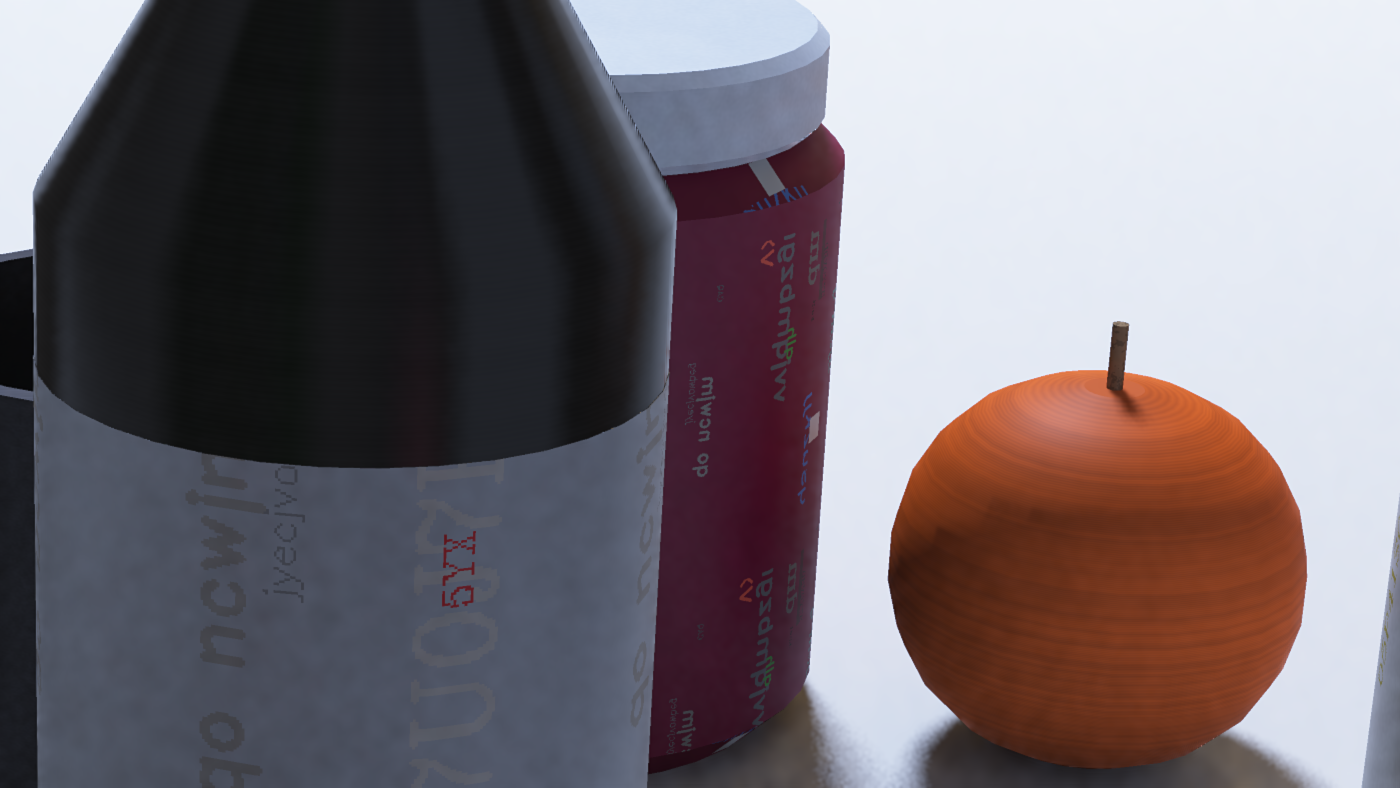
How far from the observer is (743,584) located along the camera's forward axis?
515 millimetres

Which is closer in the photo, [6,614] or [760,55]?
[6,614]

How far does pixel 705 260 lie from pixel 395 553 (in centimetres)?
15.6

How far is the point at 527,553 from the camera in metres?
0.35

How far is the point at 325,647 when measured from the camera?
344 millimetres

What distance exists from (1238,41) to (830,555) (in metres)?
0.43

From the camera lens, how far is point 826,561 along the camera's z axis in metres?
0.61

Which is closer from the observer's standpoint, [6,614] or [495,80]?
[495,80]

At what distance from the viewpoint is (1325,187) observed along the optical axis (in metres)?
0.85

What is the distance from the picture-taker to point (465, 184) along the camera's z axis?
1.106 feet

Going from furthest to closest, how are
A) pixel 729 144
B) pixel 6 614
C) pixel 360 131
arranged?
pixel 729 144
pixel 6 614
pixel 360 131

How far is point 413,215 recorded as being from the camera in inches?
13.17

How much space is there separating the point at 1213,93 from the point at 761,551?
0.45 m

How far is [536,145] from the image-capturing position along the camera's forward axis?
0.34m

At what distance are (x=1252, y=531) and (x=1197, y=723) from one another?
0.03 metres

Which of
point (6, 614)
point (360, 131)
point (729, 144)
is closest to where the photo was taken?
point (360, 131)

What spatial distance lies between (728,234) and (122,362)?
6.42 inches

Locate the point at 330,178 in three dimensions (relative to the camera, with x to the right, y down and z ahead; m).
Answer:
(-0.035, -0.021, 0.334)

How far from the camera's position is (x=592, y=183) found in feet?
1.14

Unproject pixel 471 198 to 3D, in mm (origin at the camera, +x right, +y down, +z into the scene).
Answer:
(-22, -19, 337)

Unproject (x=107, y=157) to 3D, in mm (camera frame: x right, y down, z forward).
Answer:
(-59, -23, 344)

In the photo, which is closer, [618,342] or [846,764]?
[618,342]

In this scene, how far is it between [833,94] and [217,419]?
58.7 cm
